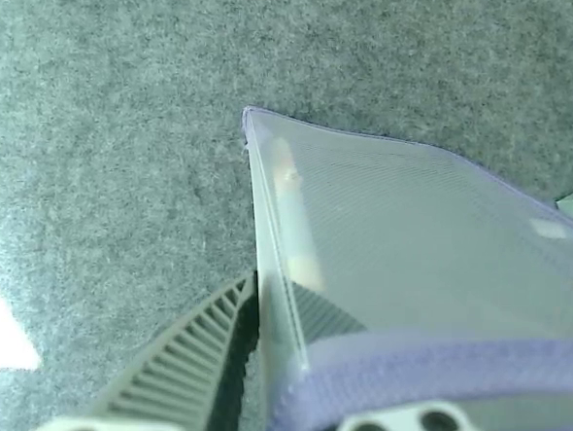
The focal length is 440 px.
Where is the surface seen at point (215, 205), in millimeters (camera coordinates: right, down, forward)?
(-43, -6, 263)

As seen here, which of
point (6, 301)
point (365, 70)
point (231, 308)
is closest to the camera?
point (231, 308)

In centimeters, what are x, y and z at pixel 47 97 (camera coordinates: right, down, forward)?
(-13.7, -6.7, 25.5)

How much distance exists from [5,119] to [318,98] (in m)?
0.181

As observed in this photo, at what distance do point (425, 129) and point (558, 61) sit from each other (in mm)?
109

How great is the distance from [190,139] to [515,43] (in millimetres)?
224

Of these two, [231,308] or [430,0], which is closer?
[231,308]

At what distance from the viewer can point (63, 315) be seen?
0.822 ft

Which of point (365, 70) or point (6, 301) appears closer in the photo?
point (6, 301)

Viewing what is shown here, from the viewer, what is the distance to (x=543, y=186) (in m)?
0.288

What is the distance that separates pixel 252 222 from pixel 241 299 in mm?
143

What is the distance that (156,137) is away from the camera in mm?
261

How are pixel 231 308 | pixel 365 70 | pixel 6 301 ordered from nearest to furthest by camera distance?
pixel 231 308 < pixel 6 301 < pixel 365 70

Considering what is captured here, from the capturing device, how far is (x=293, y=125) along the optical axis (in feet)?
0.854

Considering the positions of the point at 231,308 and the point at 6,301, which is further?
the point at 6,301

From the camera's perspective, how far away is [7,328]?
0.809 ft

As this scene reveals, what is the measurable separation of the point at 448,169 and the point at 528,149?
3.12 inches

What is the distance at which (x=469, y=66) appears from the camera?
0.943ft

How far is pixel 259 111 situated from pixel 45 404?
0.206 meters

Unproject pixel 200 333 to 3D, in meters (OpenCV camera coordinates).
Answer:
(-0.021, 0.028, 0.107)

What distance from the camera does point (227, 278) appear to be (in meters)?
0.262

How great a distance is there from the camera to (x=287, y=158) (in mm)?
228

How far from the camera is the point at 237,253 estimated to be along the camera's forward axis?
0.263m
